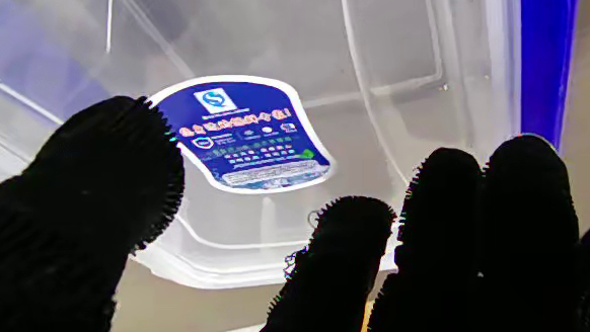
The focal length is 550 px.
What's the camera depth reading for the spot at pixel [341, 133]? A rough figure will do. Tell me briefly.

Approximately 261 millimeters.

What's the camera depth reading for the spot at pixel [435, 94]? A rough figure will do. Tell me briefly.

Approximately 231 millimeters.

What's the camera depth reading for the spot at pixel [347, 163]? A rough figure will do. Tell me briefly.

Approximately 285 millimeters.

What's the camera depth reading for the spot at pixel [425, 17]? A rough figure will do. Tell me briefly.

Approximately 192 millimeters.

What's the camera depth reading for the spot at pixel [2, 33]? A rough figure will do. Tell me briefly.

Approximately 216 millimeters.

